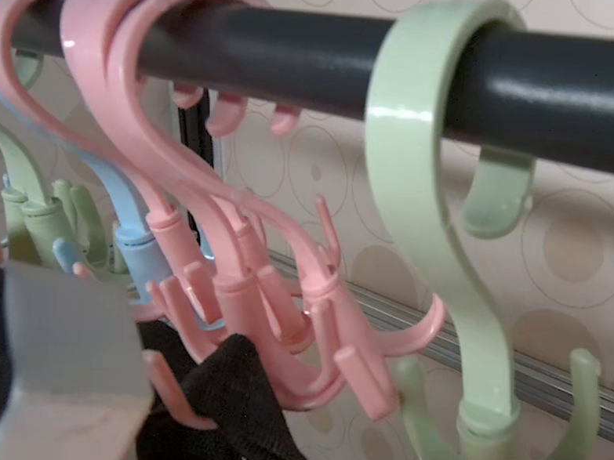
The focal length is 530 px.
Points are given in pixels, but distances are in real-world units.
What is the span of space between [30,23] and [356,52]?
4.17 inches

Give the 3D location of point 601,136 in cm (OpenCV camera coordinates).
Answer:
(4.3, -1.3, 7.1)

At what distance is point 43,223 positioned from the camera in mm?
268

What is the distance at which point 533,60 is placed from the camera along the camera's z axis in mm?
78

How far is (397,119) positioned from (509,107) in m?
0.018

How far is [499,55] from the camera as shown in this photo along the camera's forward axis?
0.082 metres

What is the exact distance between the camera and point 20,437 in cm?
9.0

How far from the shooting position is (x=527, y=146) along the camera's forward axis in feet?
0.266

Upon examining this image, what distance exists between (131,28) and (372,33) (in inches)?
2.17

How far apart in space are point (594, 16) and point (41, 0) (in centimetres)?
37.4

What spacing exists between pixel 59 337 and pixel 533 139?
8.1cm

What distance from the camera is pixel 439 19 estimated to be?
8.6cm

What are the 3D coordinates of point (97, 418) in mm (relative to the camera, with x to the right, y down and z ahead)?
(-31, 28, 93)

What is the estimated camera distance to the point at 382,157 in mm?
87

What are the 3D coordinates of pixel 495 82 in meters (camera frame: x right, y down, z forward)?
(0.030, -0.022, 0.081)

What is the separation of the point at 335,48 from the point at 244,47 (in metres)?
0.024

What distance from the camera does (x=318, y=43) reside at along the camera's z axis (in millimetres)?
108

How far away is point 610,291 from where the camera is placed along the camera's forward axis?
0.410m
